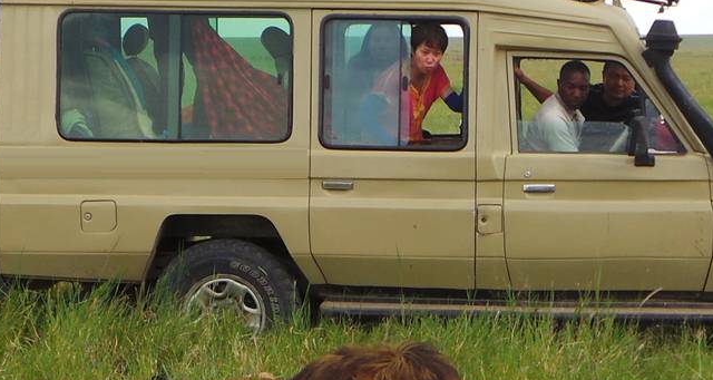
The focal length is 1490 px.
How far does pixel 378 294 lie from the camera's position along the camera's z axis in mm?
7005

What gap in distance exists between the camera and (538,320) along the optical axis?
21.3 ft

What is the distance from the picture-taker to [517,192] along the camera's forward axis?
675 cm

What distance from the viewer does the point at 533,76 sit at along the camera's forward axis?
6959 millimetres

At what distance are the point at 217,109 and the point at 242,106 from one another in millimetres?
115

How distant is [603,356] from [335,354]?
1.42m

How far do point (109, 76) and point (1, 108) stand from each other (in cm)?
50

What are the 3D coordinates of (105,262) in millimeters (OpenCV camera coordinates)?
(-1158, 336, 6977)

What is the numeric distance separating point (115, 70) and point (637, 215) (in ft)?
8.17

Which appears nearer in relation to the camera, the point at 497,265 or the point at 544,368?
the point at 544,368

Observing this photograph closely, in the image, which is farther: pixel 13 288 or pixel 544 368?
pixel 13 288

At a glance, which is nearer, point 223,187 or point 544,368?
point 544,368

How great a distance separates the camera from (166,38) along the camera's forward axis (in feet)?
22.8

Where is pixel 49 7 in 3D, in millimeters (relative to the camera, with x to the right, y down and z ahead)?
(-1400, -836, 6942)

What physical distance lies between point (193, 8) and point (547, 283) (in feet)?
6.77

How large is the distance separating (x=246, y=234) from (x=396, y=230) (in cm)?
72

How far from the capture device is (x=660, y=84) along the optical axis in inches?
268

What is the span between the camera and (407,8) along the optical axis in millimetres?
6826

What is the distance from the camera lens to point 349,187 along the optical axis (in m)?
6.83

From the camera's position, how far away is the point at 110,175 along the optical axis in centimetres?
693

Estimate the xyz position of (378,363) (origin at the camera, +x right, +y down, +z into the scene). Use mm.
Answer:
(74, 591, 5055)
